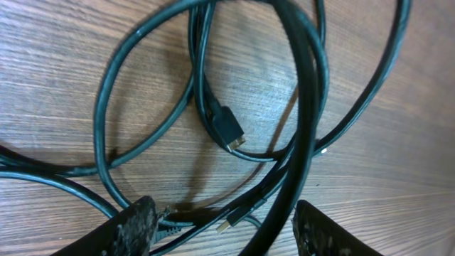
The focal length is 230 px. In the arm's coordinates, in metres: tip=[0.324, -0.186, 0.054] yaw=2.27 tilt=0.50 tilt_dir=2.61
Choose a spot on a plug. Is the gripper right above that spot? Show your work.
Plug: pixel (225, 123)
Where the gripper would land: (225, 210)
Error right in the picture ≈ 0.028 m
Error up in the picture ≈ 0.019 m
Picture right, in the arm's axes = (cos(yaw), sin(yaw)) = (cos(2.27), sin(2.27)) = (-0.644, 0.765)
Picture up, in the arm's axes = (-sin(yaw), cos(yaw)) = (-0.765, -0.644)
Move = error right × picture right + error up × picture up = 0.028 × (-0.644, 0.765) + 0.019 × (-0.765, -0.644) = (-0.033, 0.009) m
Target = tip + move = (0.324, -0.186) + (-0.033, 0.009) = (0.291, -0.177) m
Length of the move = √((-0.033)² + 0.009²) = 0.034 m
Lined up (within 0.02 m)? 0.034 ≥ 0.02, so no
